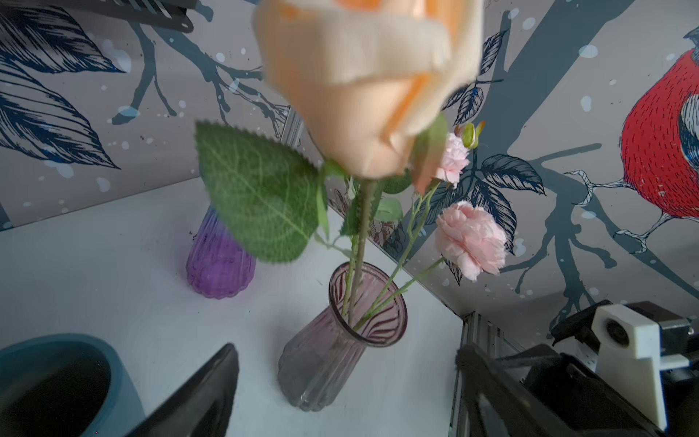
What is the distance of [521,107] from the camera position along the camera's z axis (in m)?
0.47

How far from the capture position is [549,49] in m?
0.43

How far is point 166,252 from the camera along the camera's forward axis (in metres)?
0.43

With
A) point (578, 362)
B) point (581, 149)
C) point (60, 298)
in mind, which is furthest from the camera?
point (581, 149)

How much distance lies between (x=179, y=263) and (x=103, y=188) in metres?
0.19

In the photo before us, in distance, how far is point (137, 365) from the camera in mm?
313

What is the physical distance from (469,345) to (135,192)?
62.7 centimetres

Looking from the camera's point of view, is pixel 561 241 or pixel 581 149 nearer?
pixel 581 149

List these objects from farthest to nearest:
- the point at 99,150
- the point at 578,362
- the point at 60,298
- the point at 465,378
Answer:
1. the point at 99,150
2. the point at 60,298
3. the point at 578,362
4. the point at 465,378

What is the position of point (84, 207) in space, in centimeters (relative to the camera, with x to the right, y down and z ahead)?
(-46.6, -0.9, 43.4)

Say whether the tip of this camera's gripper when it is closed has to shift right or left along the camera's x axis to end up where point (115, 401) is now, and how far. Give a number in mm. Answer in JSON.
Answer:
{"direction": "left", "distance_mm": 129}

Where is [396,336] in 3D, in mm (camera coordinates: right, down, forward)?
(52, 122, 260)

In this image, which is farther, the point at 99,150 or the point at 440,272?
the point at 440,272

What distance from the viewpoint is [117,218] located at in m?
0.43

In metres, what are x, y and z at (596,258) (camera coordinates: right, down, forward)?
(0.513, 0.088, 0.506)

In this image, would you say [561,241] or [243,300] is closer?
[243,300]

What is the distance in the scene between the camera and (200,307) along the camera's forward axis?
1.289 feet

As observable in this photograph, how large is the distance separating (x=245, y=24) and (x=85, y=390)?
55.7cm

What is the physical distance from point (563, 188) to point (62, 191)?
897 mm

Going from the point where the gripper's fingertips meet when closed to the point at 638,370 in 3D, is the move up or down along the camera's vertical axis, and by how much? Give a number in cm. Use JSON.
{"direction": "down", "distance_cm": 7.1}

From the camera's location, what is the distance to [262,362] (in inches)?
14.89

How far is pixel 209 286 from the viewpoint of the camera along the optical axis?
0.39 metres

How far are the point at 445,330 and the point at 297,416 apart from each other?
0.39m

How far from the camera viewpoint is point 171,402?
6.6 centimetres

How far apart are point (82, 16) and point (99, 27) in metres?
0.02

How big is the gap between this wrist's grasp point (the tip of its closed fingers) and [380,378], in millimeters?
419

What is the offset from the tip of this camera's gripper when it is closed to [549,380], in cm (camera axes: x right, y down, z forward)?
(21.6, 11.6, 16.7)
